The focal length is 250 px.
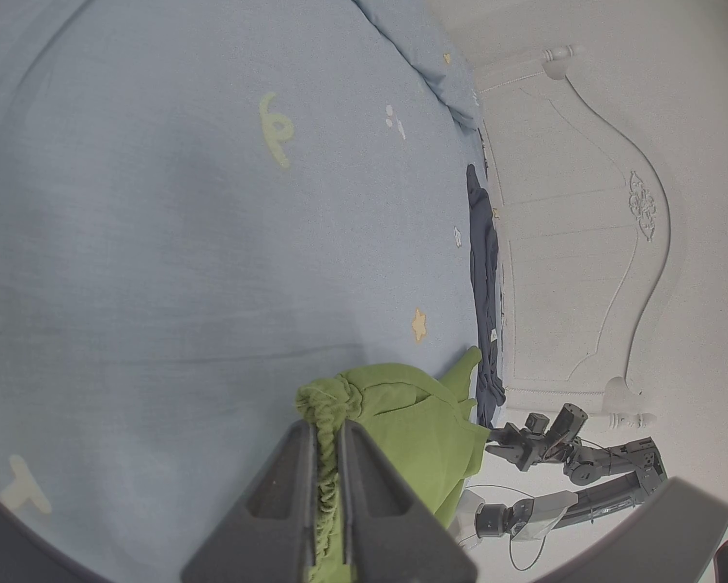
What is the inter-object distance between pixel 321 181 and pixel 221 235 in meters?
0.086

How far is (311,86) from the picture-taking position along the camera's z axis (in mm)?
162

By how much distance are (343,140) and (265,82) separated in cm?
7.8

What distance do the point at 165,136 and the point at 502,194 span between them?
1046 millimetres

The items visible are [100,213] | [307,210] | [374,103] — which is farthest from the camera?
[374,103]

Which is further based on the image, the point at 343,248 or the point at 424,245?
the point at 424,245

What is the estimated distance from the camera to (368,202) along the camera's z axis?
21.1cm

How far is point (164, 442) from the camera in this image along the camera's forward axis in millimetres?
76

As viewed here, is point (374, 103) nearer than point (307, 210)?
No

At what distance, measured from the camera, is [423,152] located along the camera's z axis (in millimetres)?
340

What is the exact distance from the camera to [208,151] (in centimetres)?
10.0

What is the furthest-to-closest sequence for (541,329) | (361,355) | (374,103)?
(541,329), (374,103), (361,355)

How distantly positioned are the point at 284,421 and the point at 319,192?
0.484ft

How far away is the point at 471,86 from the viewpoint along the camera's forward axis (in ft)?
1.859

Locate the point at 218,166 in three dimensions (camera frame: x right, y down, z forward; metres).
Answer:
(-0.072, -0.064, 0.105)

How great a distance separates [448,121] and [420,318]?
19.99 inches

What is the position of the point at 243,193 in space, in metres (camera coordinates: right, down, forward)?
(-0.062, -0.052, 0.116)

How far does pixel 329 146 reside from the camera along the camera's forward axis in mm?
174

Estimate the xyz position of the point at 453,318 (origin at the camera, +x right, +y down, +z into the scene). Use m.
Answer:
(0.137, 0.040, 0.377)

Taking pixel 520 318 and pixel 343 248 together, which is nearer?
pixel 343 248

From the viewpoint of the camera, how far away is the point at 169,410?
80 millimetres

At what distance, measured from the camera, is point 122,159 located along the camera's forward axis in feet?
0.221
